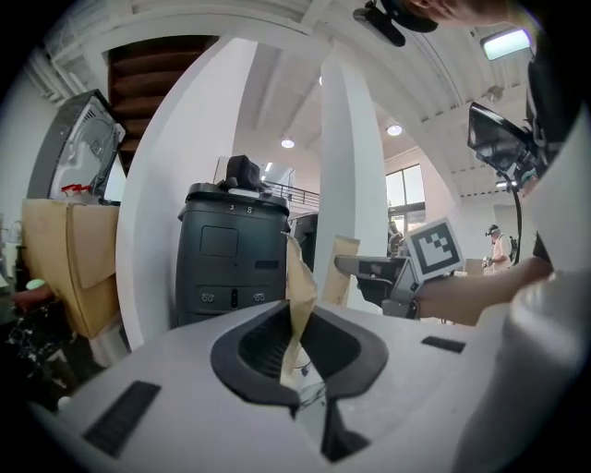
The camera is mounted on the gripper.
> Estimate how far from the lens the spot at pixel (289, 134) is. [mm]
4932 millimeters
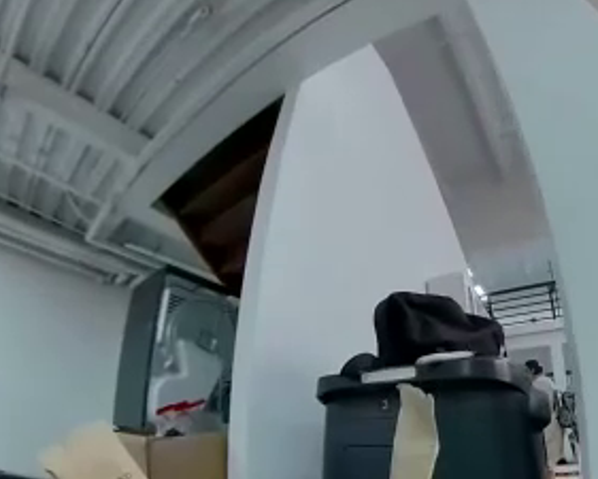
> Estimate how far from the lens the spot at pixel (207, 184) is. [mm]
2321 millimeters
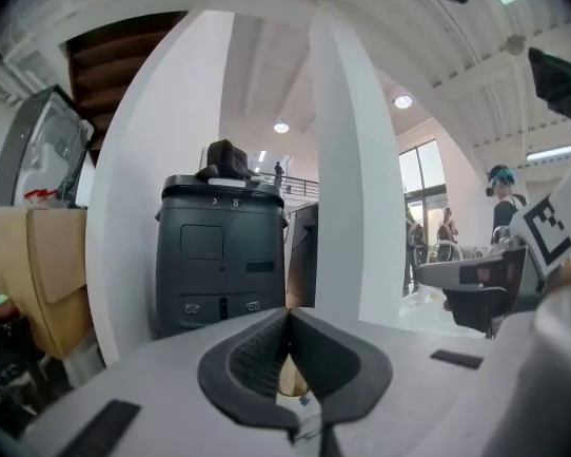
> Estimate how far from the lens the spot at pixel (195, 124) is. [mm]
1218 millimeters
